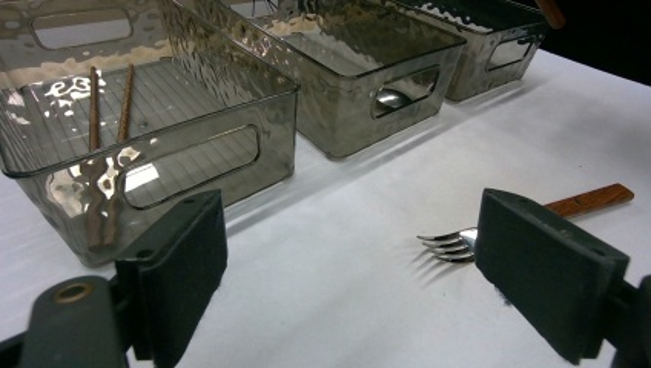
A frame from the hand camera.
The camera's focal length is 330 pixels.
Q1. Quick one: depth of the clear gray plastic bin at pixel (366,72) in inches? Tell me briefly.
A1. Depth: 9.3in.

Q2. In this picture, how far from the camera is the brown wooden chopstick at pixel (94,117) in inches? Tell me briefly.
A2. Depth: 11.6in.

